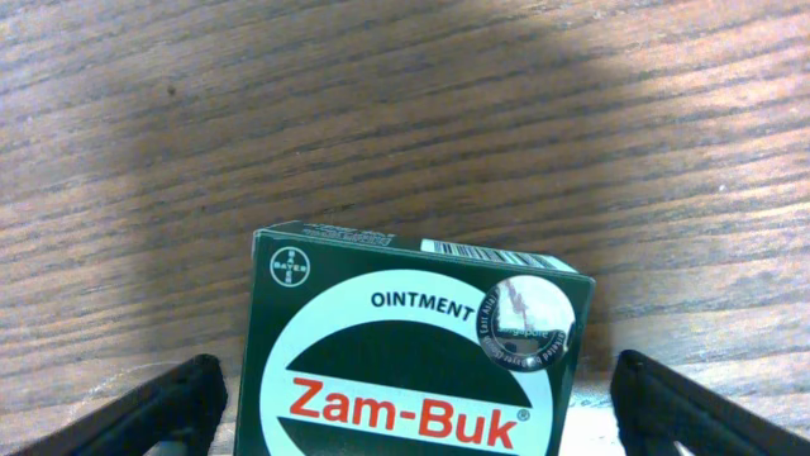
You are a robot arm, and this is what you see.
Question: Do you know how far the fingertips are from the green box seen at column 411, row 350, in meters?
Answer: Around 0.022 meters to the green box seen at column 411, row 350.

